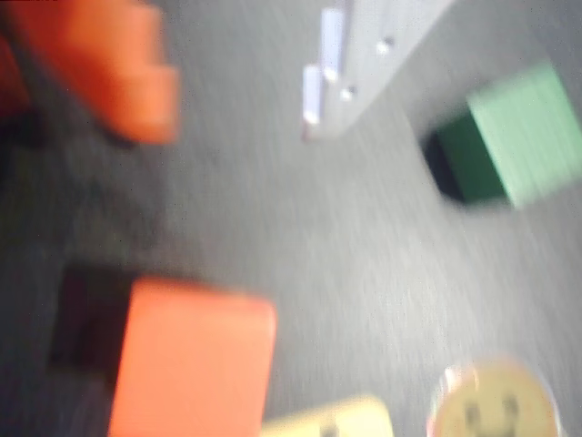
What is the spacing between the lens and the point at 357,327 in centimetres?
17.3

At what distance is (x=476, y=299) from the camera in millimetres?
179

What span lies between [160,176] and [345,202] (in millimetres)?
54

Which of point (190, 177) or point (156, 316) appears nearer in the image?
point (156, 316)

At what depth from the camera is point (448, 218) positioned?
0.18 meters

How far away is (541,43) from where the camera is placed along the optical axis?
0.19 metres

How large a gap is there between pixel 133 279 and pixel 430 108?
10.1cm

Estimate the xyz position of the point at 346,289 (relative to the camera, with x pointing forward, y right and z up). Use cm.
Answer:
(17.4, 1.0, -2.1)

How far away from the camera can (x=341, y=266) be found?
6.87 inches

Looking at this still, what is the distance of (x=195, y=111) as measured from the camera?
6.53 inches

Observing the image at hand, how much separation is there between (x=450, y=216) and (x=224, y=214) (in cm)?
6.9

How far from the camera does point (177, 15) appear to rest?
0.545 feet

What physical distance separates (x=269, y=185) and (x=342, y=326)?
0.04m

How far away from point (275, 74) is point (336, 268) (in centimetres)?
5.9

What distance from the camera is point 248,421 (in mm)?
113

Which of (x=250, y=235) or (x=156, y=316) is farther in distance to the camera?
(x=250, y=235)

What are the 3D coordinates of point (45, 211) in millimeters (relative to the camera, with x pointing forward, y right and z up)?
(156, -72, 1)

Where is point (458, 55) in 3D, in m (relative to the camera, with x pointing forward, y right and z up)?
(0.181, 0.045, 0.049)

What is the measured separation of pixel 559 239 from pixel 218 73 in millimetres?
117

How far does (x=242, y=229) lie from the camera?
168mm
